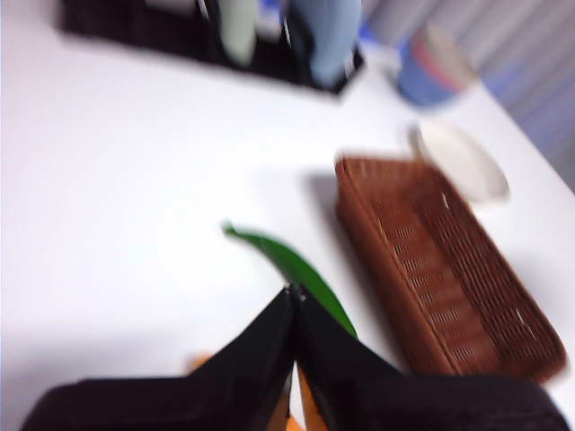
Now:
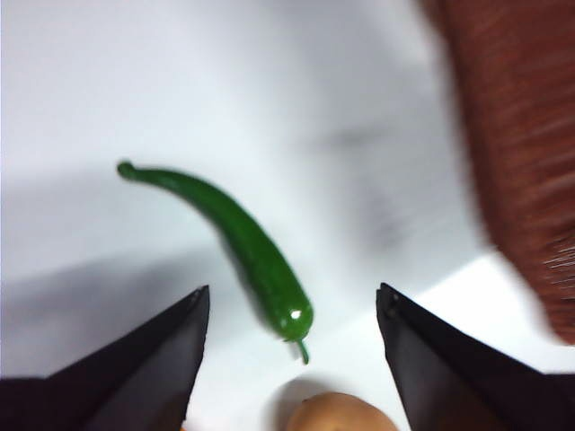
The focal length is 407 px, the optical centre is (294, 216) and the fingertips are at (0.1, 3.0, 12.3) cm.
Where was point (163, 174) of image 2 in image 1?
[258, 239]
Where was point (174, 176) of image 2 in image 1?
[266, 241]
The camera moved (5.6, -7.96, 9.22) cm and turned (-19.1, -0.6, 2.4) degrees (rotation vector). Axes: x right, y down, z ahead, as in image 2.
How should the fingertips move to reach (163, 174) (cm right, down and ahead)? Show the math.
Same point in image 1: (258, 239)
Lens distortion: small
Without the rotation = (258, 239) rotated by (19.1, 0.6, -2.4) degrees = (259, 102)
Disparity in x = 259 - 163 = 96 px
Pixels from centre = 259 - 294 = -35 px
Depth = (focal length * move right - pixels from centre * move ahead) / disparity = (407 * 5.6 - (-35) * 9.22) / 96 = (2279.2 - (-322.7)) / 96 = 2601.9 / 96 = 27.1 cm
Right of the camera = (x - centre x) * depth / focal length = (163 - 294) * 27.1 / 407 = -8.7 cm
Down from the camera = (y - centre y) * depth / focal length = (174 - 216) * 27.1 / 407 = -2.8 cm
From the fingertips = (right, down, depth) - fingertips = (-8.7, -2.8, 27.1) - (0.1, 3.0, 12.3) = (-8.8, -5.8, 14.8) cm
Between the fingers? no
